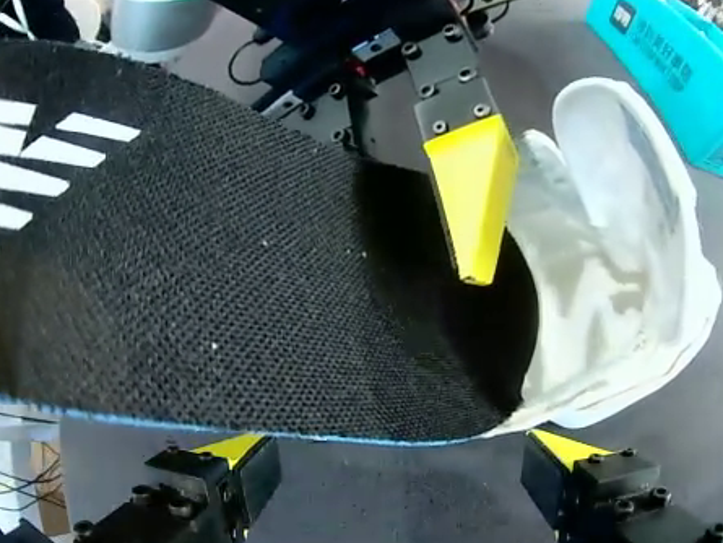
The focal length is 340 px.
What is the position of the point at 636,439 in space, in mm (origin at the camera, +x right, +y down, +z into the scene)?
(182, 109, 152)

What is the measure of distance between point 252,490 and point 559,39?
57.2 centimetres

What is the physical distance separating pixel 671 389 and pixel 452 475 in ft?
0.59

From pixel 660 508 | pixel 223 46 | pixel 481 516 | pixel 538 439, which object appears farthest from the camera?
pixel 223 46

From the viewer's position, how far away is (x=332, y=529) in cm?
15.4

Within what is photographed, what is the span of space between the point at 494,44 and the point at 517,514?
468 millimetres

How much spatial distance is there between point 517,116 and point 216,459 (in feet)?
1.08

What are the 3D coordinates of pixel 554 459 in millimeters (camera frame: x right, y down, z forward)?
(53, 52, 74)

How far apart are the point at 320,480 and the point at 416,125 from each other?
0.882ft

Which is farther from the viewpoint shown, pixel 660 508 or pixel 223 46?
pixel 223 46

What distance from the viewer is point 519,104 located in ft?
0.91

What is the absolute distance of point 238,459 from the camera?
83mm

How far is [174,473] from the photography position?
2.45 inches

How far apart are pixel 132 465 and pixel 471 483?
23.1cm

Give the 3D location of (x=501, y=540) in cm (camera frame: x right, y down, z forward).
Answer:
(7.8, 15.6, 14.1)

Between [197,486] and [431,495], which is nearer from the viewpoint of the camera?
[197,486]

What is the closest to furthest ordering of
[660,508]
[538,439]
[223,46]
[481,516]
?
[660,508]
[538,439]
[481,516]
[223,46]

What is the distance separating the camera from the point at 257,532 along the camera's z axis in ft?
0.51

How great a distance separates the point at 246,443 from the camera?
9.6 centimetres

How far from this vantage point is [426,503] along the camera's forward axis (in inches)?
6.17

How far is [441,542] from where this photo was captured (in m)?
0.14

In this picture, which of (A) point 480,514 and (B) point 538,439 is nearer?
(B) point 538,439

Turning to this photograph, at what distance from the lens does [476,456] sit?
16.5 centimetres
